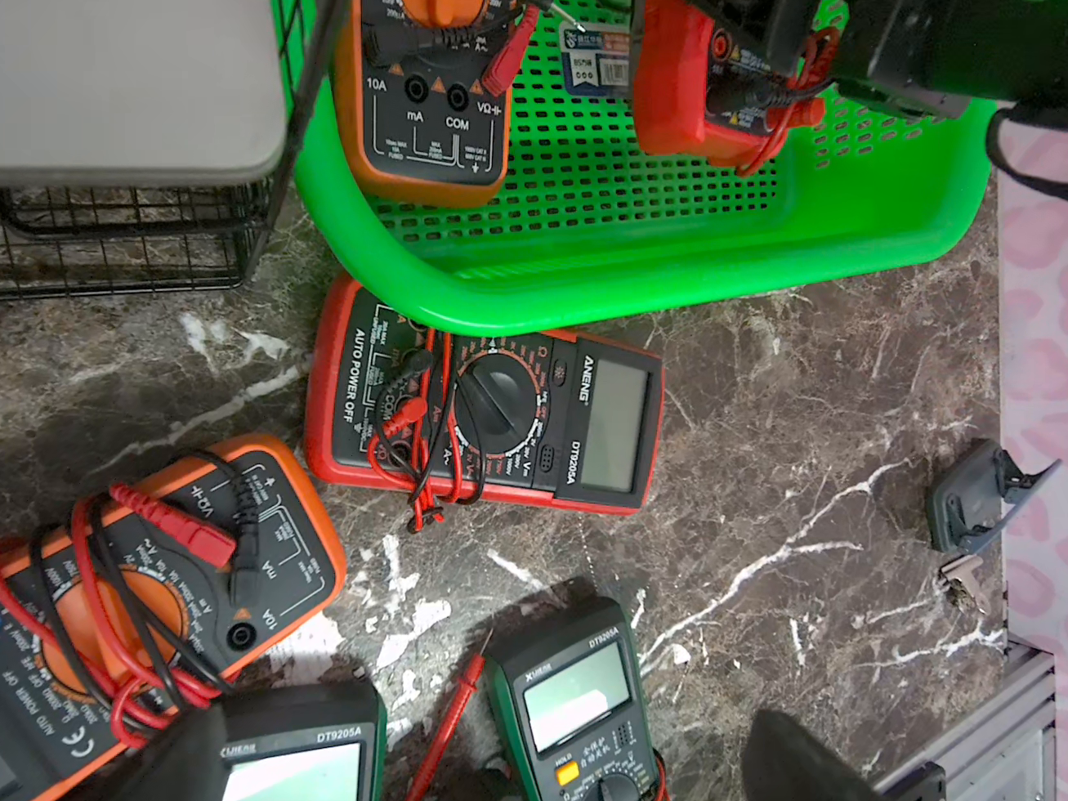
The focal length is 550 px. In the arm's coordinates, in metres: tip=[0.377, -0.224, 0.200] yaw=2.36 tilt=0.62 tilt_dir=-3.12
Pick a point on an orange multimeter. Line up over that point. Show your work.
Orange multimeter: pixel (430, 93)
Going straight down, the gripper lands at: (326, 549)
Error right in the image: about 0.045 m
Error up in the image: about 0.178 m
Image right, in the arm's axes = (cos(yaw), sin(yaw)) = (cos(2.36), sin(2.36)) = (-0.710, 0.704)
Image up, in the arm's axes = (-sin(yaw), cos(yaw)) = (-0.704, -0.710)
Move = error right * image right + error up * image up = 0.045 * (-0.710, 0.704) + 0.178 * (-0.704, -0.710) = (-0.157, -0.095) m
Goal = tip + move = (0.377, -0.224) + (-0.157, -0.095) = (0.220, -0.319) m
Distance to move = sqrt((-0.157)^2 + (-0.095)^2) = 0.184 m
Lined up already (within 0.02 m)? 0.184 >= 0.02, so no
